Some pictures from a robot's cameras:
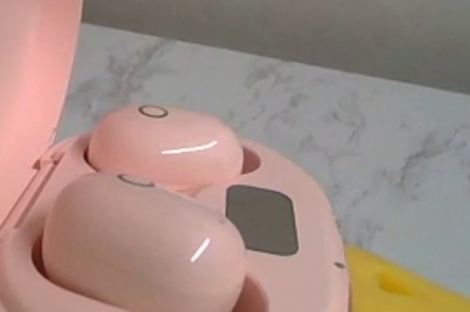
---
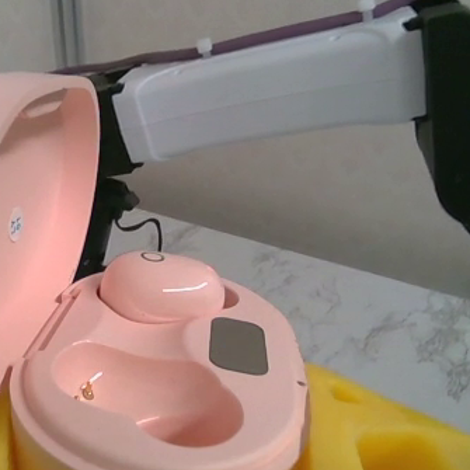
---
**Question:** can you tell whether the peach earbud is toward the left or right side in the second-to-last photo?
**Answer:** left

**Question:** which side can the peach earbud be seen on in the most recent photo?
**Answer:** left

